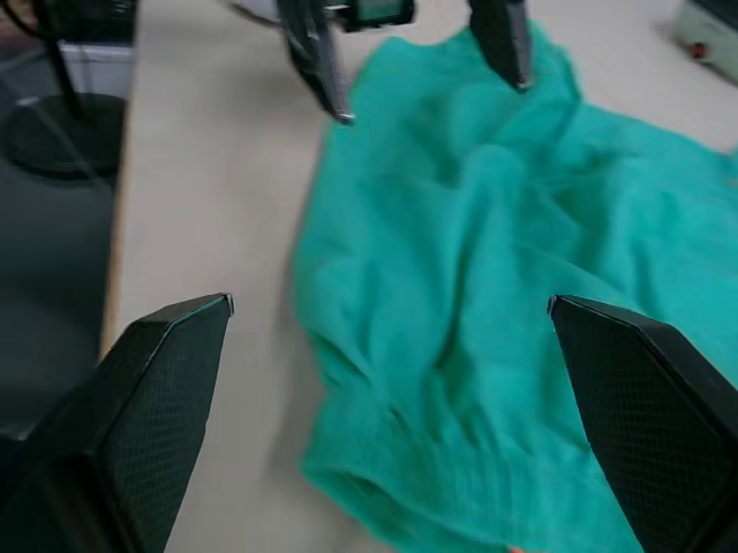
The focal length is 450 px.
Where along the depth axis is the point at (121, 363), counting from the camera?
=> About 65 mm.
Can you measure the point at (393, 363) to the point at (308, 524)?
=> About 64 mm.
Check: the point at (494, 173) nearer than 200 mm to camera?
=> No.
camera to the point at (718, 252) distance pls
=> About 263 mm.
Depth order question: does the point at (393, 363) come after the point at (533, 177) going away from the camera?
=> No.
